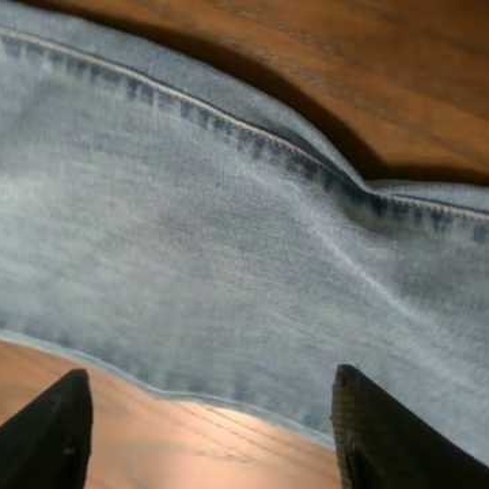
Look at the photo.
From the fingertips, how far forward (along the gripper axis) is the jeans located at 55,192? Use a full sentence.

The forward distance from the fingertips along the gripper's pointing direction to the jeans located at 55,192 is 0.143 m.

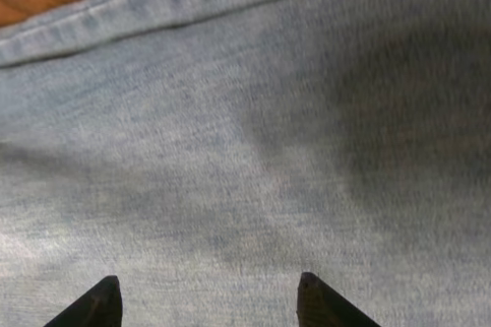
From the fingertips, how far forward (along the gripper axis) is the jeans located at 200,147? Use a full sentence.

The forward distance from the fingertips along the gripper's pointing direction to the jeans located at 200,147 is 0.081 m.

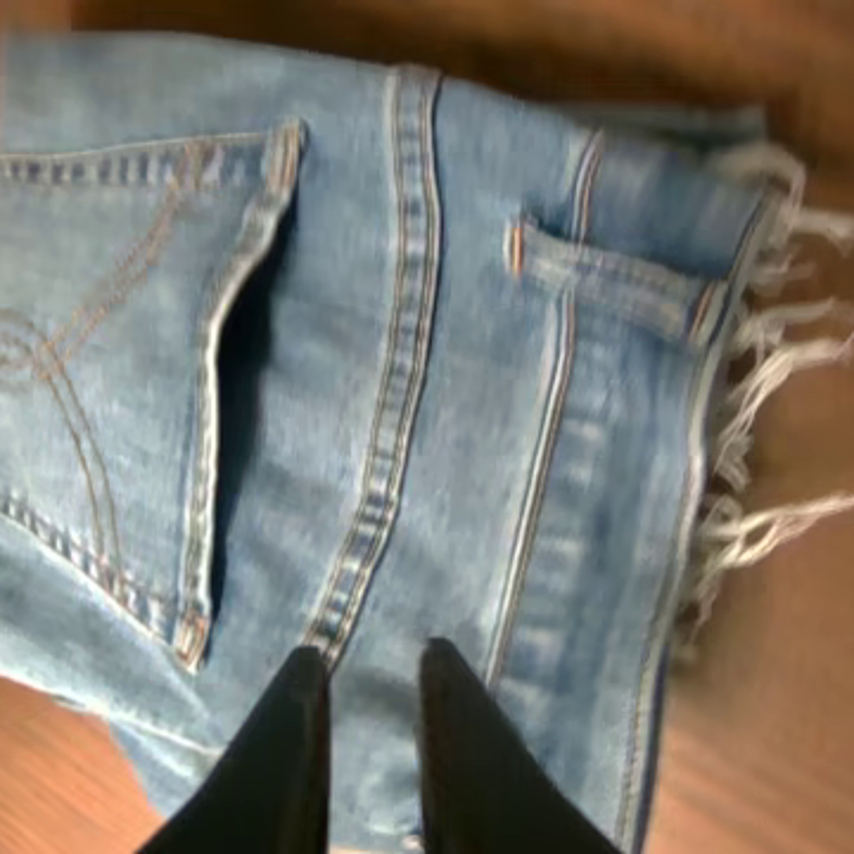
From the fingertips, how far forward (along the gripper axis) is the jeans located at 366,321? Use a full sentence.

The forward distance from the fingertips along the gripper's pointing direction to the jeans located at 366,321 is 0.115 m.

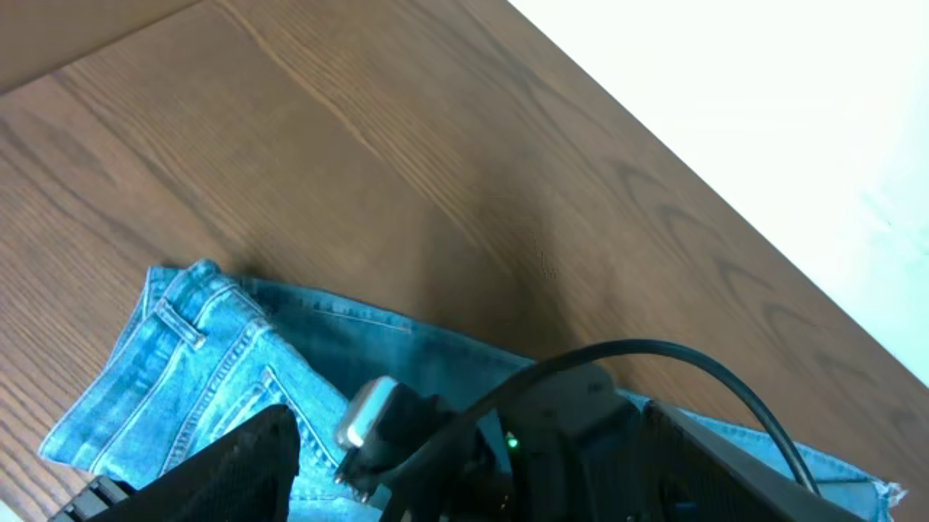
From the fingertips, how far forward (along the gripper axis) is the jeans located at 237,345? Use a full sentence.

The forward distance from the fingertips along the gripper's pointing direction to the jeans located at 237,345 is 0.241 m.

